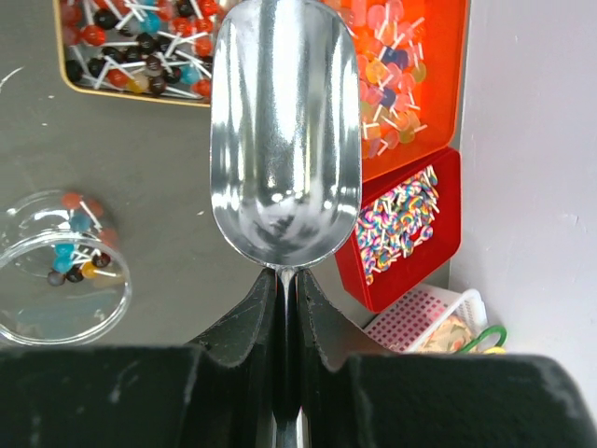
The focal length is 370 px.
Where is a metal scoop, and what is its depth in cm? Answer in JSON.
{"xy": [286, 139], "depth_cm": 11.8}
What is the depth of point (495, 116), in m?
0.489
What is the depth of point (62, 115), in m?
0.277
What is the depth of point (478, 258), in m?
0.617
